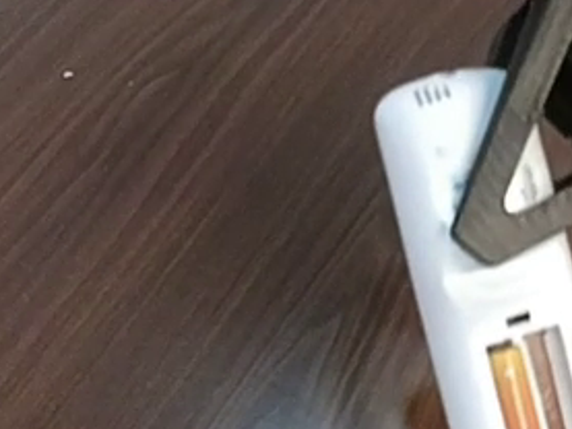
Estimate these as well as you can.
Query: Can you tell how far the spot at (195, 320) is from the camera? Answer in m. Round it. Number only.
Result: 0.37
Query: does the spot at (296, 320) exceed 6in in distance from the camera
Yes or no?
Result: yes
